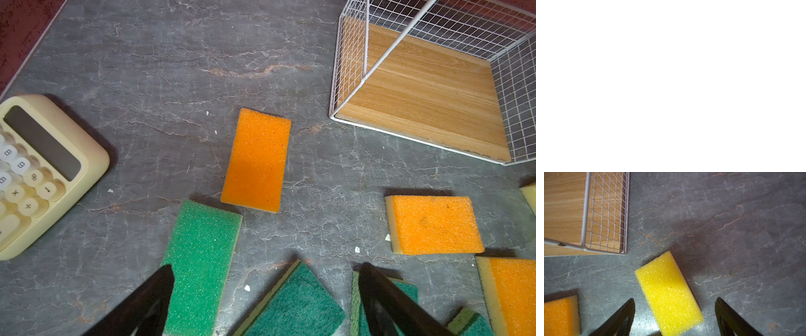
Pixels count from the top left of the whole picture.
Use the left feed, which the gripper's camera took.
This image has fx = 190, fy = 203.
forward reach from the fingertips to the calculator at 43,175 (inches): 4.4
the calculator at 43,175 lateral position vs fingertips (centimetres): left: 22.6
